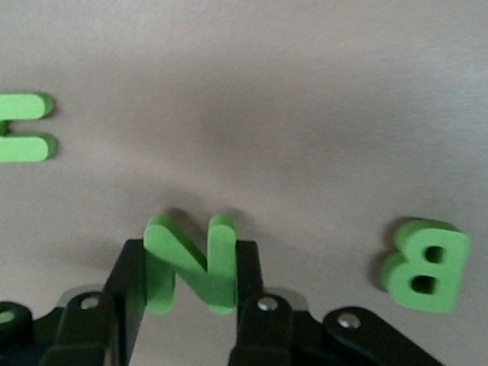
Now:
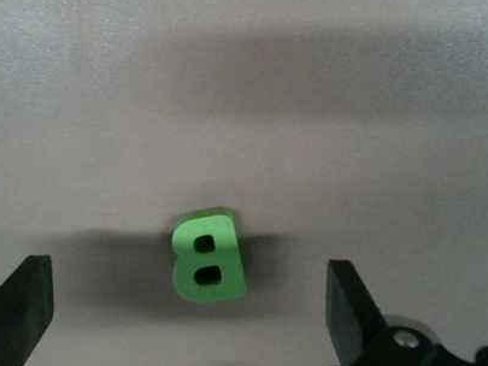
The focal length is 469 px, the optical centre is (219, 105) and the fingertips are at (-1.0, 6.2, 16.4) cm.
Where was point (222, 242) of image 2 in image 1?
[451, 258]
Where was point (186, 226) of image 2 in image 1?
[424, 233]
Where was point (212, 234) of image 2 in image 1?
[446, 247]
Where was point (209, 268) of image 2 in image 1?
[427, 277]
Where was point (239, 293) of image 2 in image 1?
[443, 309]
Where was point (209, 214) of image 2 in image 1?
[445, 228]
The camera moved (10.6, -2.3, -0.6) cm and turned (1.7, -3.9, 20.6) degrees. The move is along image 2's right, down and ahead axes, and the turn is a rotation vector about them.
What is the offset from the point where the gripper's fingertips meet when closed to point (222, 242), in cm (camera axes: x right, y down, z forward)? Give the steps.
Match in image 1: (451, 258)
Lens distortion: small
With the camera's turn undone = (451, 258) rotated by (-1.7, 3.9, -20.6) degrees = (538, 178)
Parallax in x = 538 − 222 = 316 px
Pixels from centre = 538 − 219 = 319 px
Depth = (focal length × move right − pixels from centre × move ahead) / parallax = (469 × 10.6 − 319 × (-0.6)) / 316 = (4971.4 − (-191.4)) / 316 = 5162.8 / 316 = 16.3 cm
Right of the camera = (x − centre x) × depth / focal length = (222 − 219) × 16.3 / 469 = 0.1 cm
Down from the camera = (y − centre y) × depth / focal length = (242 − 105) × 16.3 / 469 = 4.8 cm
From the fingertips = (right, down, depth) − fingertips = (0.1, 4.8, 16.3) − (-1.0, 6.2, 16.4) = (1.1, -1.4, -0.1) cm
Would the fingertips close on that exact spot? maybe
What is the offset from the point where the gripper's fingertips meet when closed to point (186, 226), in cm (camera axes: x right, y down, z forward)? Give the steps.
Match in image 1: (424, 233)
Lens distortion: small
With the camera's turn undone = (424, 233) rotated by (-1.7, 3.9, -20.6) degrees = (500, 163)
Parallax in x = 500 − 186 = 314 px
Pixels from centre = 500 − 219 = 281 px
Depth = (focal length × move right − pixels from centre × move ahead) / parallax = (469 × 10.6 − 281 × (-0.6)) / 314 = (4971.4 − (-168.6)) / 314 = 5140 / 314 = 16.4 cm
Right of the camera = (x − centre x) × depth / focal length = (186 − 219) × 16.4 / 469 = -1.2 cm
Down from the camera = (y − centre y) × depth / focal length = (226 − 105) × 16.4 / 469 = 4.2 cm
From the fingertips = (right, down, depth) − fingertips = (-1.2, 4.2, 16.4) − (-1.0, 6.2, 16.4) = (-0.2, -2.0, 0.0) cm
Would the fingertips close on that exact spot? no
